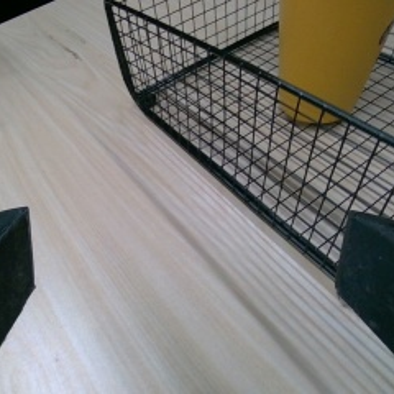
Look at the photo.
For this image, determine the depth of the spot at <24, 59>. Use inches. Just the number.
16.7
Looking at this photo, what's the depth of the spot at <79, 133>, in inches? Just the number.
12.7
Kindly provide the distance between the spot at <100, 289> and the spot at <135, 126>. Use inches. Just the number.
6.2
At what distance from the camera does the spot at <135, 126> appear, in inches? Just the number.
12.7
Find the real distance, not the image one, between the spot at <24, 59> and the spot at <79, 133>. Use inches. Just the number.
7.3
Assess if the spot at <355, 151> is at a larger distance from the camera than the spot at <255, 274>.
yes
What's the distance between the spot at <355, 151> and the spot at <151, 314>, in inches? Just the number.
7.4
